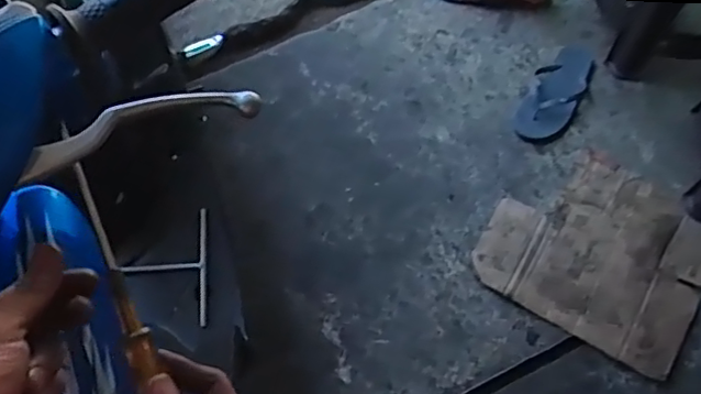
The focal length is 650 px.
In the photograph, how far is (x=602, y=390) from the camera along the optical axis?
51.21 inches

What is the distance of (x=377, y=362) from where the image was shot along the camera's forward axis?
1302mm

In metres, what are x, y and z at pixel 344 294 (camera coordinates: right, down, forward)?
(-0.013, 0.206, 1.372)

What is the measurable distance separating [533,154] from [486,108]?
0.162 metres

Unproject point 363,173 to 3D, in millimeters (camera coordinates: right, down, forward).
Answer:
(29, -55, 1497)

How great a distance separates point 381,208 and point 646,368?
0.642 metres

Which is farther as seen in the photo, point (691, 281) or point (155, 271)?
point (691, 281)

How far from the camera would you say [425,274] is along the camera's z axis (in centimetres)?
138.4

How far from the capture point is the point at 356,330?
133.1 cm

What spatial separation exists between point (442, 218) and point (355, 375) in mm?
394

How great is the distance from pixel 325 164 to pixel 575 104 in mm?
616

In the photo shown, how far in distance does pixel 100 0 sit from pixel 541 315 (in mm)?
1146

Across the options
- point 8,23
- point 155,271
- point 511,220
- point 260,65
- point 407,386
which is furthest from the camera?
point 260,65

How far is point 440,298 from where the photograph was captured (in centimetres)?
136.6

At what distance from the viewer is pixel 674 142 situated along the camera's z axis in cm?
152.7

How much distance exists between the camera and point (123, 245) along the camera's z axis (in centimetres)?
110.7

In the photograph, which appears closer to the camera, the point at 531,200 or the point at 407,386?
the point at 407,386

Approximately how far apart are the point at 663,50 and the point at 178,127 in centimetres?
106.4

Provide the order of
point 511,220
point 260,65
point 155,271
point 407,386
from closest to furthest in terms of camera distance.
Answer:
1. point 155,271
2. point 407,386
3. point 511,220
4. point 260,65

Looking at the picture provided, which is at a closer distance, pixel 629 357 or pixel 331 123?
pixel 629 357

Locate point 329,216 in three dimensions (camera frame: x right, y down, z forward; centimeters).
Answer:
(-4.8, 4.3, 145.0)

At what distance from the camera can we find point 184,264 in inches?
43.51

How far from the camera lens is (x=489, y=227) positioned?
4.682 ft
